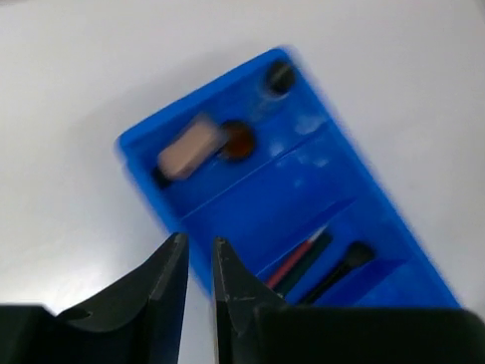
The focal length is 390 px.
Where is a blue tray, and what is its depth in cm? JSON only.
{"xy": [305, 181], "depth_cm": 45.4}
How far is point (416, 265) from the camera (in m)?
0.386
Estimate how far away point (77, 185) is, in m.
0.411
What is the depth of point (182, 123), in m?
0.383
